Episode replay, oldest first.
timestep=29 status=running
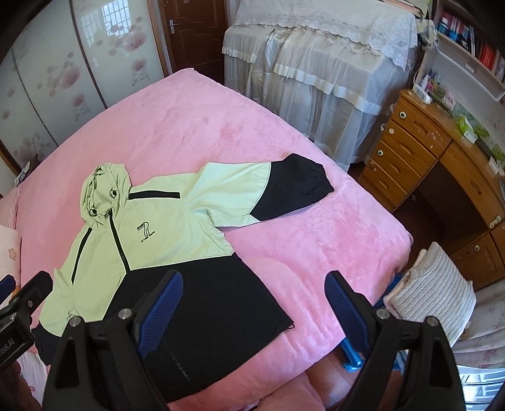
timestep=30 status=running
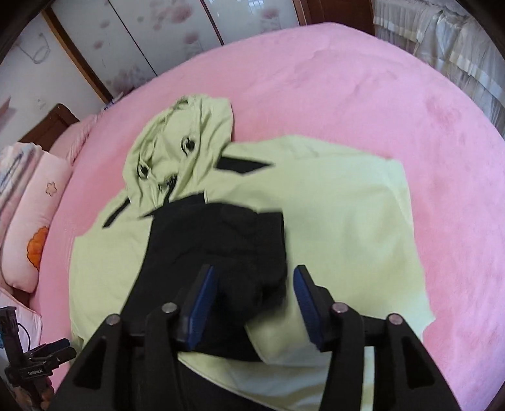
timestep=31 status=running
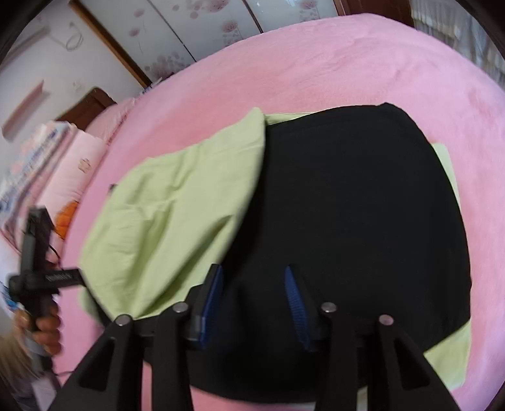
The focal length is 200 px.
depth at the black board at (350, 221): 13.1 centimetres
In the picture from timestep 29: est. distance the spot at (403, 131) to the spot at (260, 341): 109.5 centimetres
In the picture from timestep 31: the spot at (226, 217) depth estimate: 14.9 centimetres
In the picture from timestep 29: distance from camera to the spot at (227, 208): 51.9 centimetres
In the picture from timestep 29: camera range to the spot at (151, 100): 96.5 centimetres
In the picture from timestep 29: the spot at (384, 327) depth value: 5.9 centimetres
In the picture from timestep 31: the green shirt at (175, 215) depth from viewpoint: 17.7 centimetres
